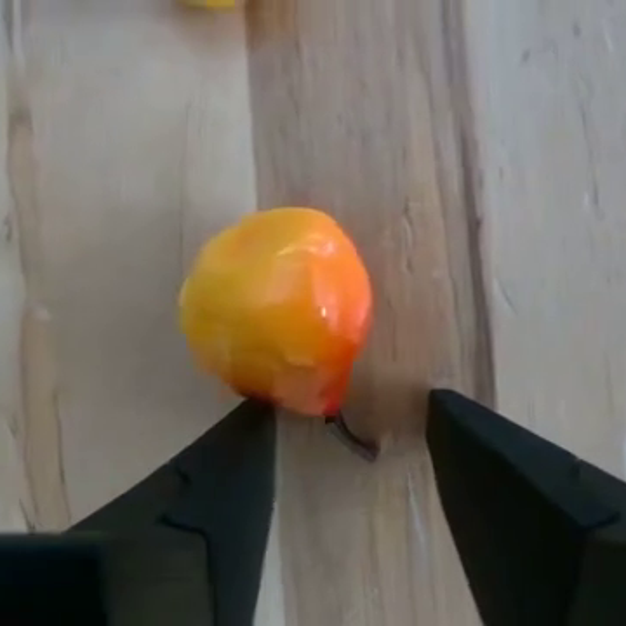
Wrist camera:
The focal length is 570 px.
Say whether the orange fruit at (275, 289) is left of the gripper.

yes

